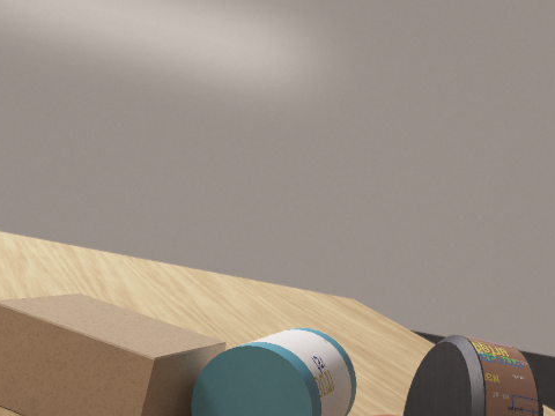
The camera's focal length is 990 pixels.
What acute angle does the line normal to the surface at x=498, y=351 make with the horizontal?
77 degrees

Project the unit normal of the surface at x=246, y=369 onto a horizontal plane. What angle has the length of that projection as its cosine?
0 degrees

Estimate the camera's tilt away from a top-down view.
86 degrees

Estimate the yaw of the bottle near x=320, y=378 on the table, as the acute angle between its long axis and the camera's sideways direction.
71 degrees

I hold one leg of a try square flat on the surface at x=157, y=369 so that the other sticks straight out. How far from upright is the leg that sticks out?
89 degrees

